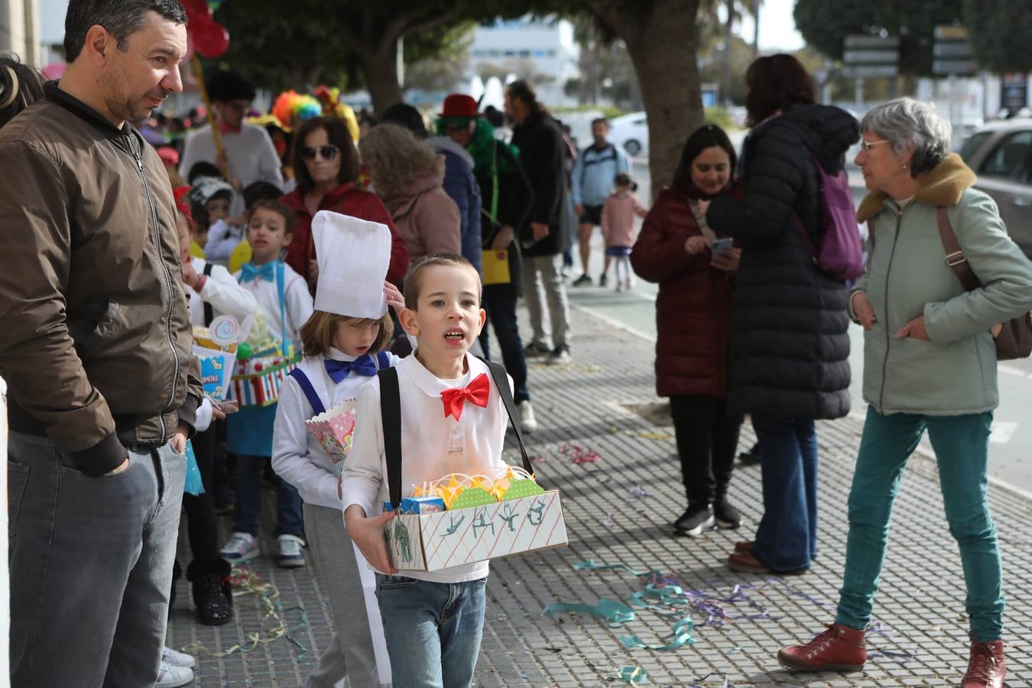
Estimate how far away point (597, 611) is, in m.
5.035
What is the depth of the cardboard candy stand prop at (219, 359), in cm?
476.2
